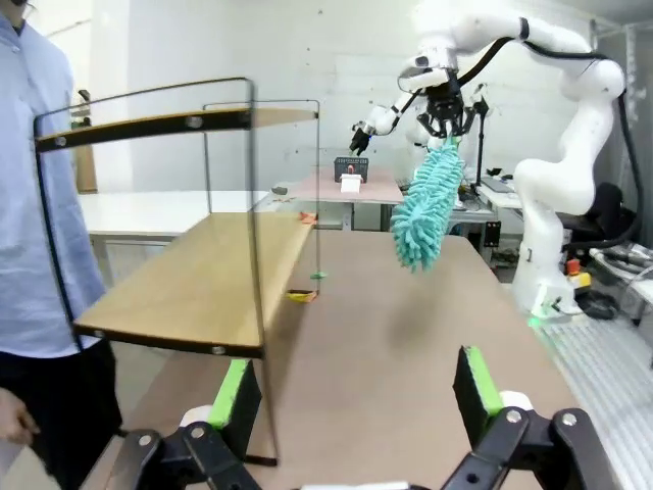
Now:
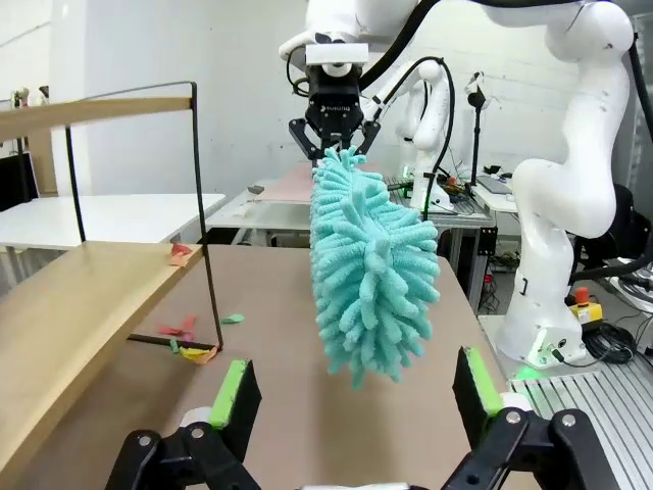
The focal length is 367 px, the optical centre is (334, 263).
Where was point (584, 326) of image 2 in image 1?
[576, 290]
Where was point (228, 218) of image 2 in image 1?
hidden
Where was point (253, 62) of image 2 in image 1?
[271, 71]
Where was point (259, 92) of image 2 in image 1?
[277, 99]
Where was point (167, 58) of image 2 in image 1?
[195, 67]
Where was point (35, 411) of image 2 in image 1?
[275, 289]
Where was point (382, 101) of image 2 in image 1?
[399, 110]
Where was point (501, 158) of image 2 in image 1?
[502, 160]
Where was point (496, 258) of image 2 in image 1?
[499, 255]
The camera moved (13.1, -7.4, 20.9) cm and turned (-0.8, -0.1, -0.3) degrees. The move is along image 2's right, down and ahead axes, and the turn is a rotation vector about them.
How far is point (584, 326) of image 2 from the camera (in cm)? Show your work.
In image 1: (576, 290)
Lens distortion: too large to triangulate
Estimated depth ≈ 70.1 cm
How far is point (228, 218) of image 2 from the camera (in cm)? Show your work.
In image 1: hidden, so can't triangulate
Estimated depth ≈ 185.4 cm
